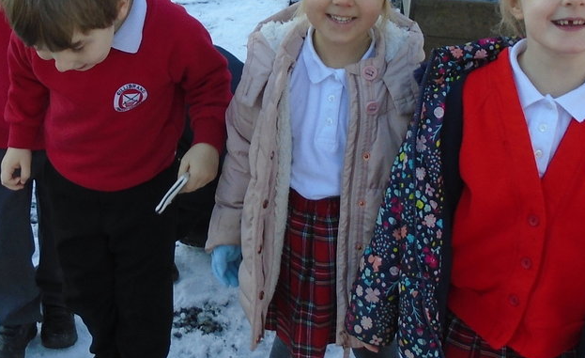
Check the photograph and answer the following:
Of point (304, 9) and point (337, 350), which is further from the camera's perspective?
point (337, 350)

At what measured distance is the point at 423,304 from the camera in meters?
1.82

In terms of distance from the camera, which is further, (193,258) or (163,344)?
(193,258)

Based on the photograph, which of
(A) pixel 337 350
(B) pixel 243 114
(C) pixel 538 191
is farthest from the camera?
(A) pixel 337 350

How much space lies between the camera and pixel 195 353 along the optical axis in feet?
9.36

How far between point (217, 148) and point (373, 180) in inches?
16.3

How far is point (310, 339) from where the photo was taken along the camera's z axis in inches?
82.1

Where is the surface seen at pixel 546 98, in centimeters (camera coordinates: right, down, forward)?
(47, -15, 174)

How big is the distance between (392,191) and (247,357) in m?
1.20

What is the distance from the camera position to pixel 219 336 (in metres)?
2.93

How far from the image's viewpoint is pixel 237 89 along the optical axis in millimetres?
2055

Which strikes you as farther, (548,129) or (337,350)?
(337,350)

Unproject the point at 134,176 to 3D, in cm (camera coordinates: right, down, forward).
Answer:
(-39, -1, 221)

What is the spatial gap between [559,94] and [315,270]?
2.13 feet

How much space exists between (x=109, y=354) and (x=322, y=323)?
25.5 inches

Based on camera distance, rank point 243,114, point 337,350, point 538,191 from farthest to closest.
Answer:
point 337,350, point 243,114, point 538,191

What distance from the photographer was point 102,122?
2.14 meters

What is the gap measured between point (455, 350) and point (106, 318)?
0.92 m

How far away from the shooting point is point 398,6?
4439mm

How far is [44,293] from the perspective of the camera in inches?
102

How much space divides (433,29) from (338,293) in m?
2.05

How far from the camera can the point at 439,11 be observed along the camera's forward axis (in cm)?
379

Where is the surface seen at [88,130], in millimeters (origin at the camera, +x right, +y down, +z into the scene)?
(-486, -116, 2144)
